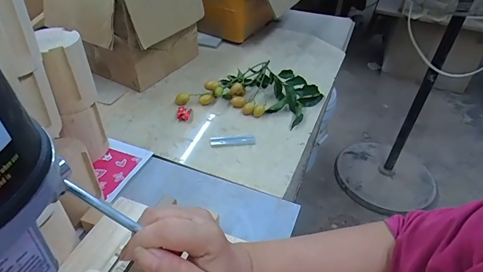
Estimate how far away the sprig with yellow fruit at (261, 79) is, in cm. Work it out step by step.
Opposite edges: (177, 94), (301, 120)
Actual size ≈ 25.7 cm
Size in the image = √((301 − 177)² + (120 − 94)²) = 127 px
Focal length ≈ 330 px
Distance from the camera = focal length × actual size / size in the image = 330 × 25.7 / 127 = 66.8 cm
